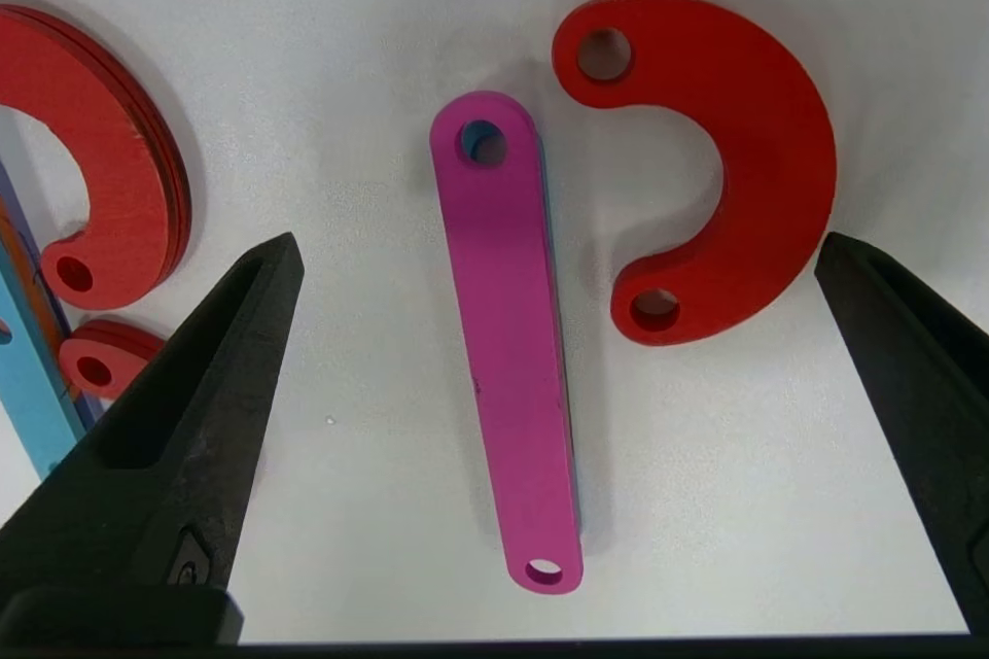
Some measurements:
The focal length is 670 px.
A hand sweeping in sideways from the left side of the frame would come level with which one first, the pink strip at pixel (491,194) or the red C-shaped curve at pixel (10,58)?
The red C-shaped curve.
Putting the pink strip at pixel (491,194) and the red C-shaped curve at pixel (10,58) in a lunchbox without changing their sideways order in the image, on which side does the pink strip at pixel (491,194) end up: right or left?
Right.
